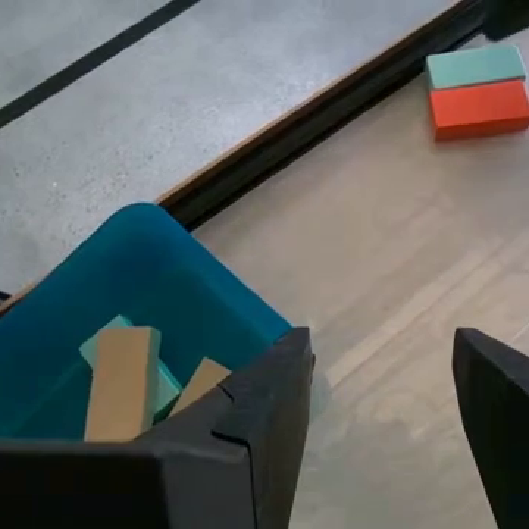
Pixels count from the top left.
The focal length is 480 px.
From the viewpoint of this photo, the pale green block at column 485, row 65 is 31.1 cm away.
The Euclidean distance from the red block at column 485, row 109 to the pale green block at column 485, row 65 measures 3.5 cm.
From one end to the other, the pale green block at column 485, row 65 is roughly 6.1 cm.
